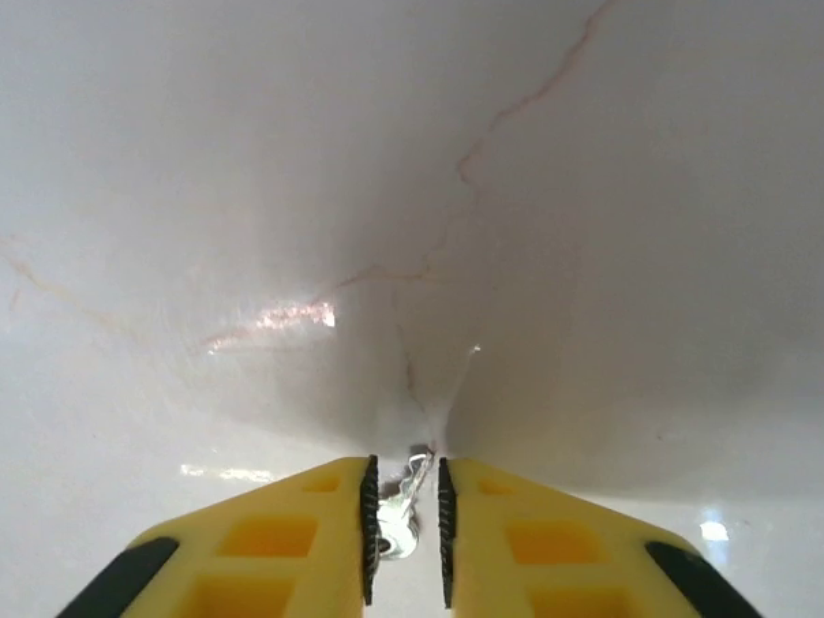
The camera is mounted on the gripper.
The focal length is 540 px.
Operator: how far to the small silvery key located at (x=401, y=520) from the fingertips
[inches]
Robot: About 0.7 in straight-line.
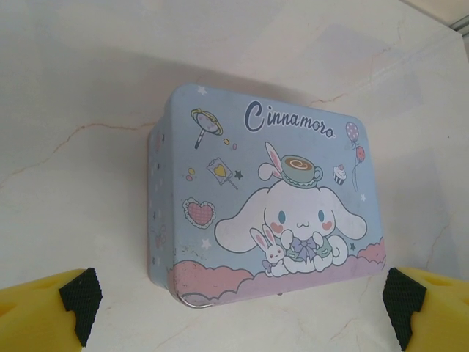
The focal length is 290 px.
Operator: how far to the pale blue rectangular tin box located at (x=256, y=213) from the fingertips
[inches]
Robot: About 3.4 in straight-line.
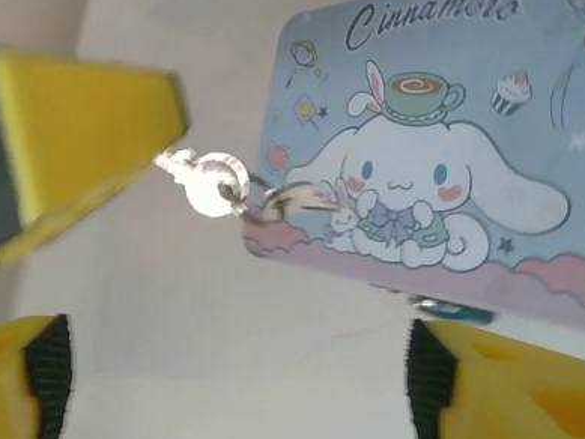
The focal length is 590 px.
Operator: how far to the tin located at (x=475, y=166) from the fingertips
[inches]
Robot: About 6.0 in straight-line.
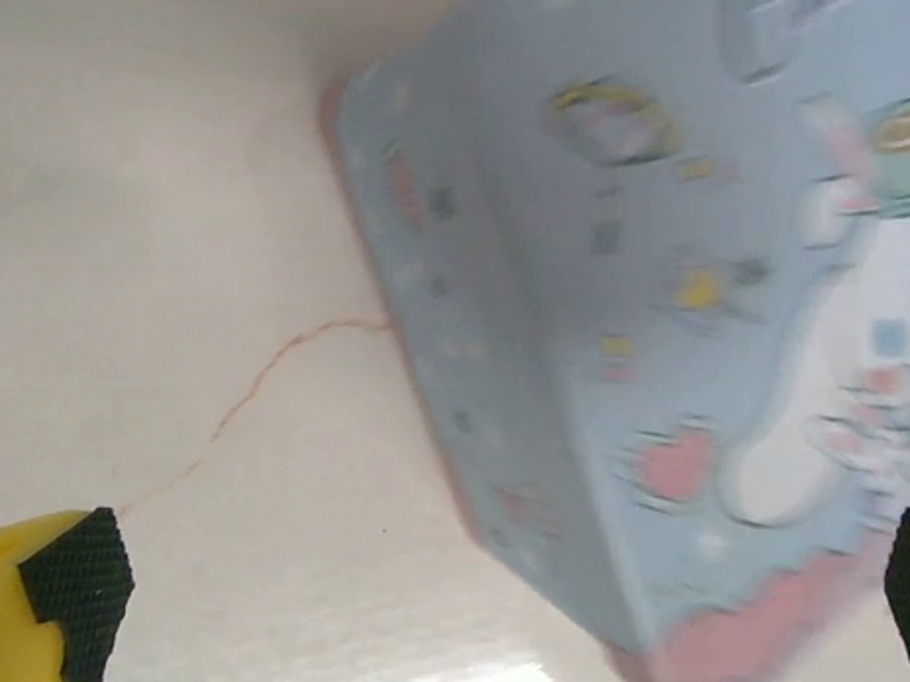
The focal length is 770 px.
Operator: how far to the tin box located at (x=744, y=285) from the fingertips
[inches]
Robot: About 2.5 in straight-line.
